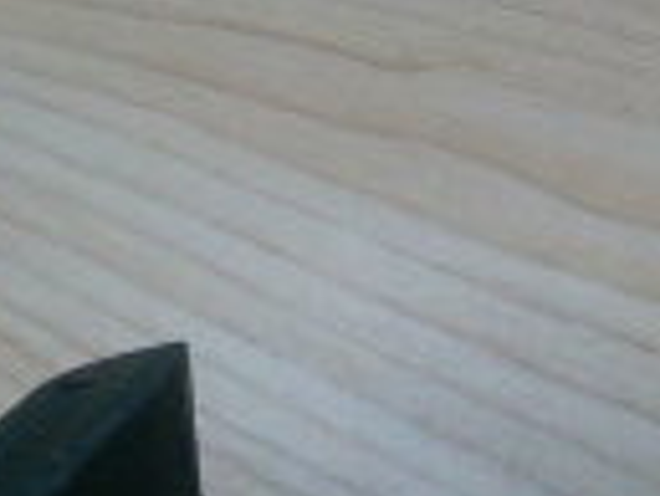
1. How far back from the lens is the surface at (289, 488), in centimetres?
13.5
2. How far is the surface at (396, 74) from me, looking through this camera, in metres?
0.185
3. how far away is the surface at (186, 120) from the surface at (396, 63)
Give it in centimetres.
3.5
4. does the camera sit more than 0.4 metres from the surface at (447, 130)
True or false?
false
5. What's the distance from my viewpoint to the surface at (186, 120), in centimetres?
18.7
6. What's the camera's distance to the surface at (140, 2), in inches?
8.4
